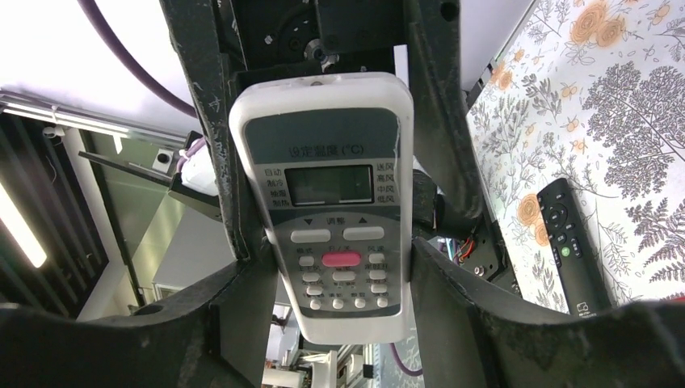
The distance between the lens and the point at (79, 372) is 4 centimetres.
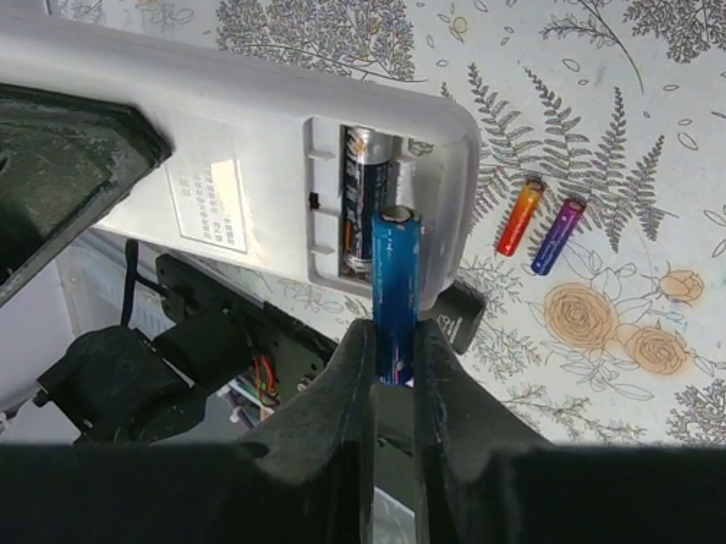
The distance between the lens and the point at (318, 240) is 15 centimetres.
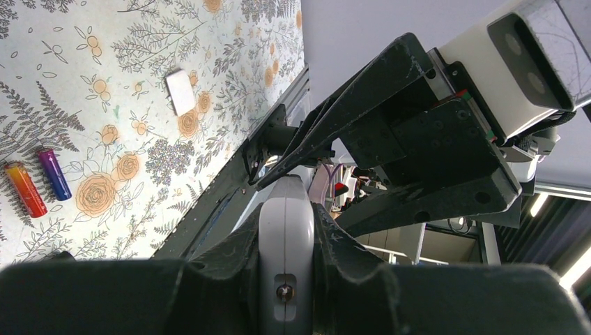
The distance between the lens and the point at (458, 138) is 16 centimetres.
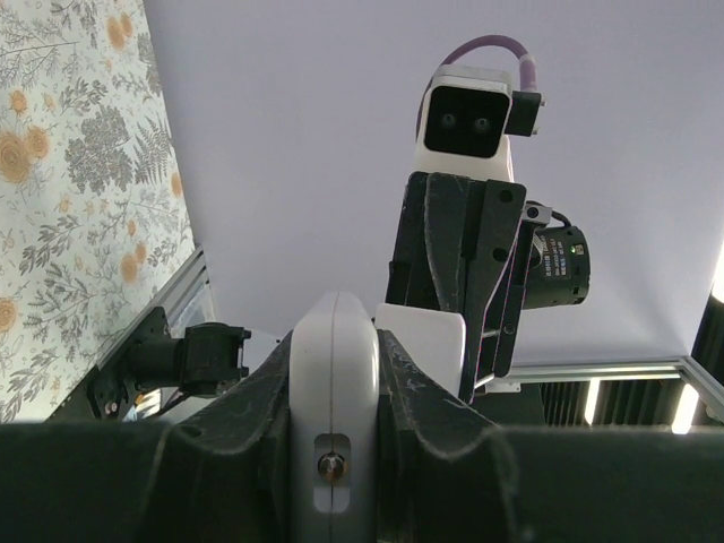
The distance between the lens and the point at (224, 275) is 92 centimetres.
